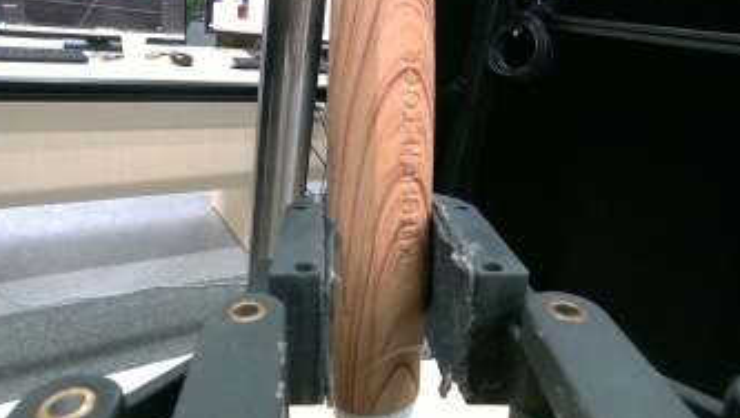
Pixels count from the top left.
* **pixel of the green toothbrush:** Green toothbrush not found
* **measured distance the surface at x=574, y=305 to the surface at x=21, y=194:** 170cm
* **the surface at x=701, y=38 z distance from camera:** 108cm
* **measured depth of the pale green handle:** Not visible
